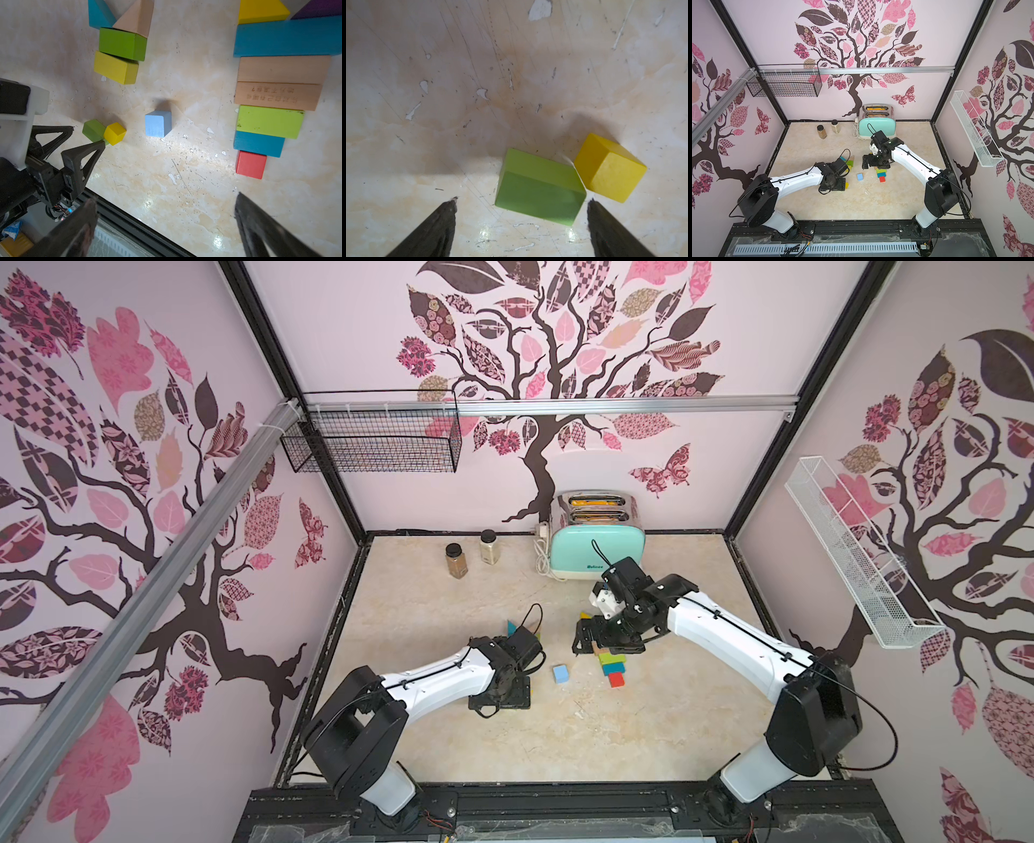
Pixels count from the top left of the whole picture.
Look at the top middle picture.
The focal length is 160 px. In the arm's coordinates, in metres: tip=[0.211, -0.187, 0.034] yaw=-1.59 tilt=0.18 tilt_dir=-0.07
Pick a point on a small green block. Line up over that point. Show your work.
Small green block: at (538, 186)
Where the gripper would land: (518, 209)
Offset right in the image ≈ 0.012 m
Offset up in the image ≈ 0.014 m
Image right, in the arm's axes = (cos(yaw), sin(yaw)) = (cos(-1.59), sin(-1.59)) = (-0.019, -1.000)
Image up, in the arm's axes = (-sin(yaw), cos(yaw)) = (1.000, -0.019)
Move = offset right × image right + offset up × image up = 0.012 × (-0.019, -1.000) + 0.014 × (1.000, -0.019) = (0.014, -0.012) m
Target = tip + move = (0.211, -0.187) + (0.014, -0.012) = (0.225, -0.199) m
Distance to move = √(0.014² + (-0.012)²) = 0.018 m
Already lined up (within 0.02 m)? 0.018 < 0.02, so yes
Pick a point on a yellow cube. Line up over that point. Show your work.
Yellow cube: at (609, 168)
Where the gripper would land: (518, 209)
Offset right in the image ≈ 0.050 m
Offset up in the image ≈ 0.025 m
Image right, in the arm's axes = (cos(yaw), sin(yaw)) = (cos(-1.59), sin(-1.59)) = (-0.019, -1.000)
Image up, in the arm's axes = (-sin(yaw), cos(yaw)) = (1.000, -0.019)
Move = offset right × image right + offset up × image up = 0.050 × (-0.019, -1.000) + 0.025 × (1.000, -0.019) = (0.024, -0.050) m
Target = tip + move = (0.211, -0.187) + (0.024, -0.050) = (0.235, -0.237) m
Distance to move = √(0.024² + (-0.050)²) = 0.055 m
Already lined up (within 0.02 m)? 0.055 ≥ 0.02, so no
